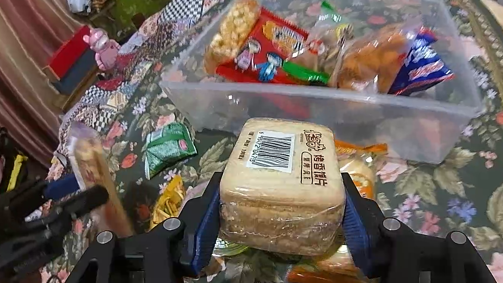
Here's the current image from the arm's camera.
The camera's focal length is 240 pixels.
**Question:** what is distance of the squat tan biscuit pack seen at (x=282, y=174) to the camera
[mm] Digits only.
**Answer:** 98

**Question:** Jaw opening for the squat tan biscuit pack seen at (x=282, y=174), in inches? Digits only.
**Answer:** 2.0

